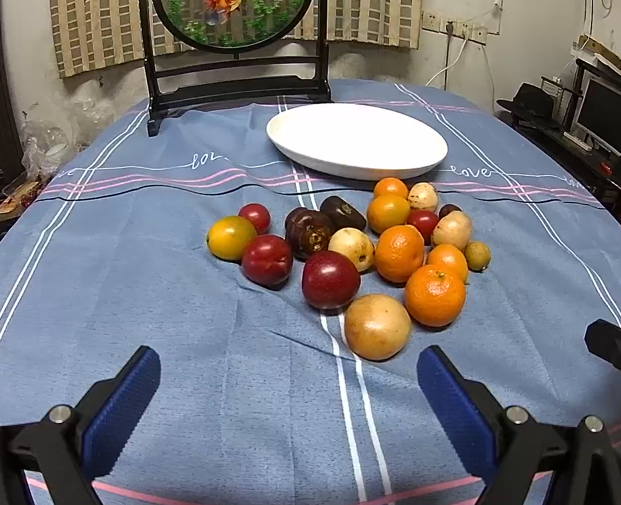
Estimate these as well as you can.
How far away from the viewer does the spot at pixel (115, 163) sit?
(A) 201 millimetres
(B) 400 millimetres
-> B
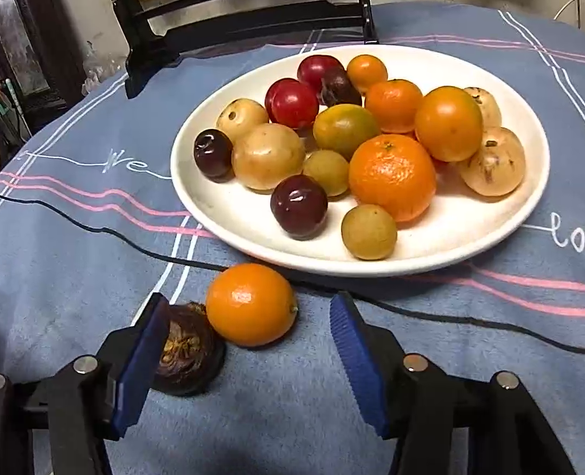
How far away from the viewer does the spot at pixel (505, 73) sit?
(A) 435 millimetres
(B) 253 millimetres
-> B
